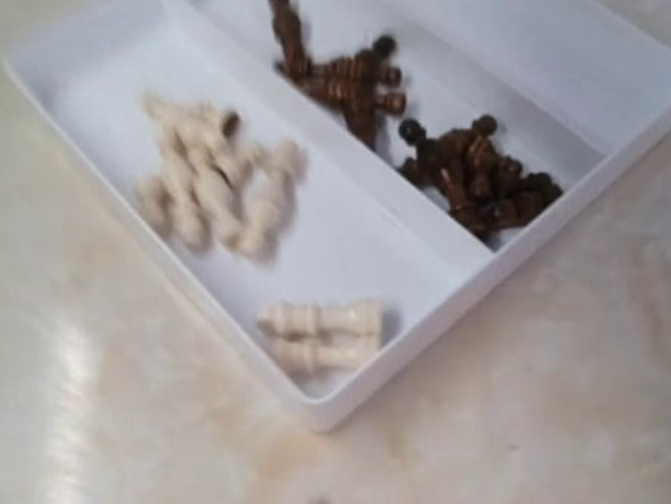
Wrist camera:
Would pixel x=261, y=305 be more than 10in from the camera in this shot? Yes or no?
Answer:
Yes.
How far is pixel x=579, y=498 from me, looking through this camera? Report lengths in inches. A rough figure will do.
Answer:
~12in.
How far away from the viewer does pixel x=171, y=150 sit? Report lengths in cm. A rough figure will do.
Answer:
~39cm.
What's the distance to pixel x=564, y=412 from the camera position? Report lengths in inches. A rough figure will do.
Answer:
~12in.
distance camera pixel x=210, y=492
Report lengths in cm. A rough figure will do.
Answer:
~31cm.
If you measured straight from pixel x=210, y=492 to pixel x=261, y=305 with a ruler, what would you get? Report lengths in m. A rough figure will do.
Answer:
~0.09m.
